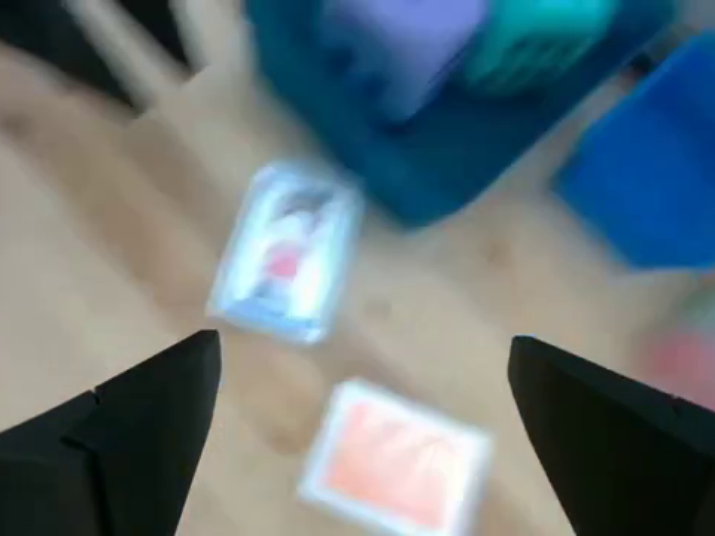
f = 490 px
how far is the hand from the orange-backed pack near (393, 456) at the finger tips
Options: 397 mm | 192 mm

192 mm

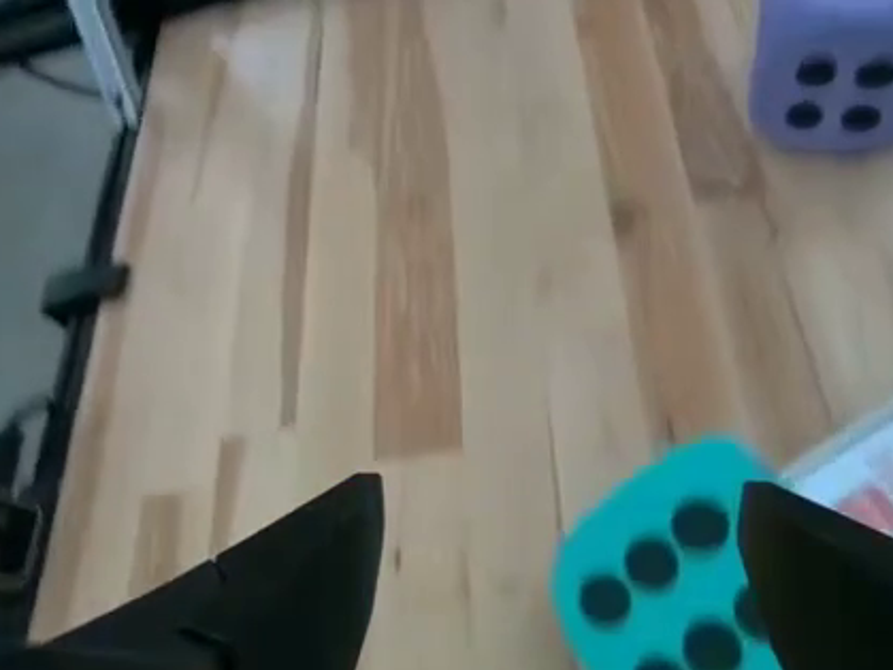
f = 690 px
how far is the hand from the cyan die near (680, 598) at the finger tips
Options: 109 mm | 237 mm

109 mm

